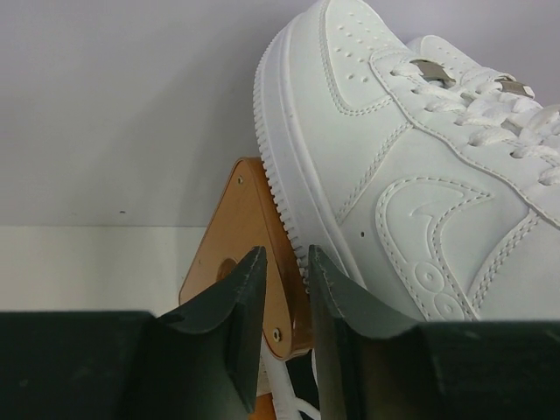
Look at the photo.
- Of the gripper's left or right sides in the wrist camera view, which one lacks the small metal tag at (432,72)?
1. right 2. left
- 2.
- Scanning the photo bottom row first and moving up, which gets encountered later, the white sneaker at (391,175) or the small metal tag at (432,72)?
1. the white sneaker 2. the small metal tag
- 2.
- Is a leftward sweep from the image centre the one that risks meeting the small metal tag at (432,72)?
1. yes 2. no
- 2.
